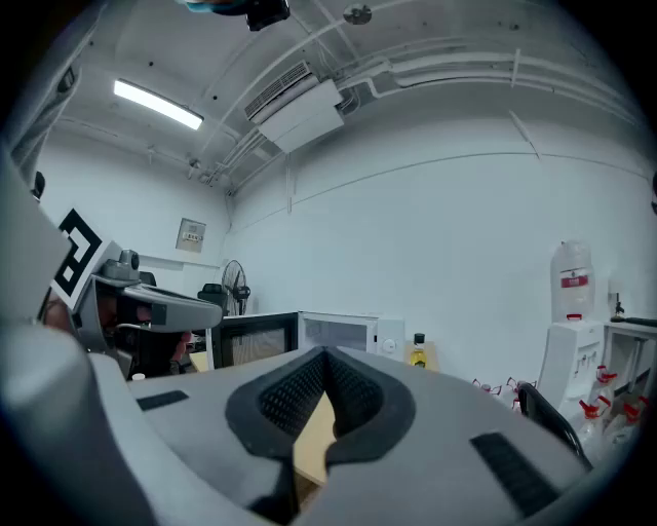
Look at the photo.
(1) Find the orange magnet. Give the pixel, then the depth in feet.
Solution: I can't find the orange magnet in this picture.
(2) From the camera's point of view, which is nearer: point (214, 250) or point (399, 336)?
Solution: Should be point (399, 336).
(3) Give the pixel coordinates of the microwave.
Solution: (344, 331)
